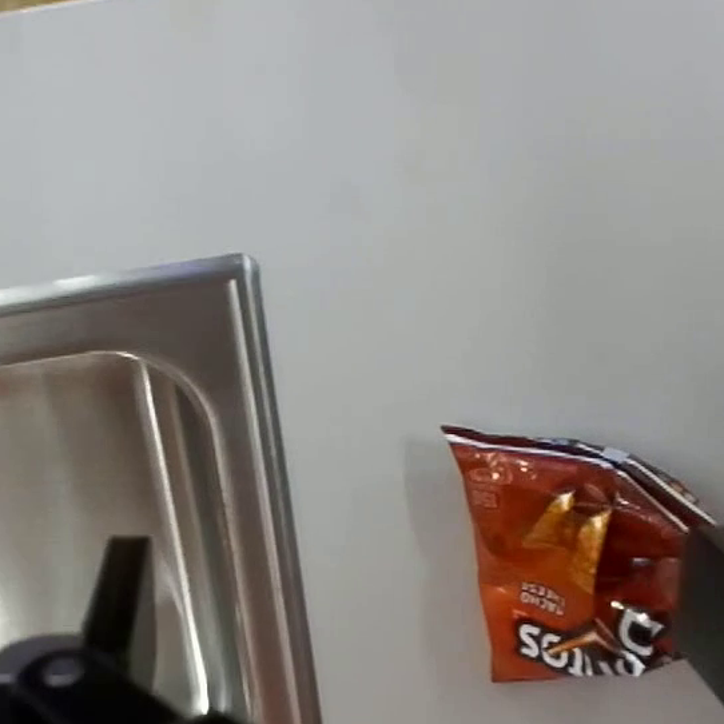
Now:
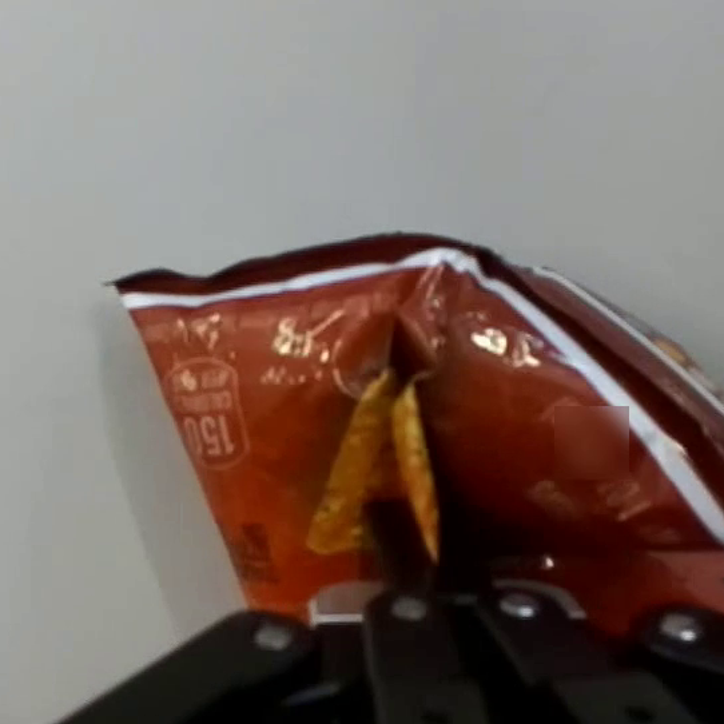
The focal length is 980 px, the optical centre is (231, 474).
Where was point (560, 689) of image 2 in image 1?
on the gripper
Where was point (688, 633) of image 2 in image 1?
on the gripper
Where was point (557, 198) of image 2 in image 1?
[586, 417]
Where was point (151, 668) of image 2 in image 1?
on the gripper
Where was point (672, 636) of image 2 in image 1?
on the gripper
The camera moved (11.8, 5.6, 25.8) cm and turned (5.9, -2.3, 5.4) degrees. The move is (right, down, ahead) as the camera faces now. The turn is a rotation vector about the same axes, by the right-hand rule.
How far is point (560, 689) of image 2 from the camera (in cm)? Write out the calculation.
Same point in image 1: it moves with the camera, so can't triangulate
Depth ~ 10.2 cm
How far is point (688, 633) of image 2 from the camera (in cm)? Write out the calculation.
Same point in image 1: it moves with the camera, so can't triangulate
Depth ~ 11.9 cm
